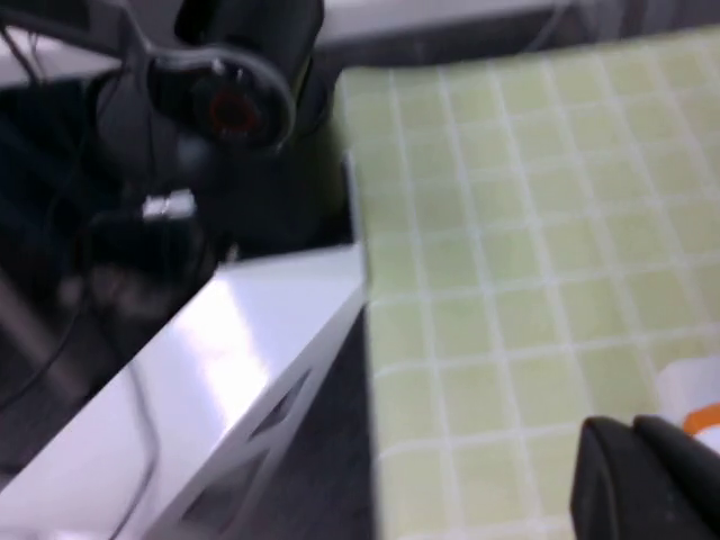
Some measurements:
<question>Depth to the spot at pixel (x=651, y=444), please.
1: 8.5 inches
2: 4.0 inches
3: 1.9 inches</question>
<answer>2</answer>
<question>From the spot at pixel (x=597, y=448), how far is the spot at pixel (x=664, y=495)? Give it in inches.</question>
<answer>0.7 inches</answer>
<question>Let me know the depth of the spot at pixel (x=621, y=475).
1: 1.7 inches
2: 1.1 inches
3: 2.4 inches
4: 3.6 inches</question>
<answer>4</answer>
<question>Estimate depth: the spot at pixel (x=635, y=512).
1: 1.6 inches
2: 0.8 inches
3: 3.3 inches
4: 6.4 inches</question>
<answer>3</answer>
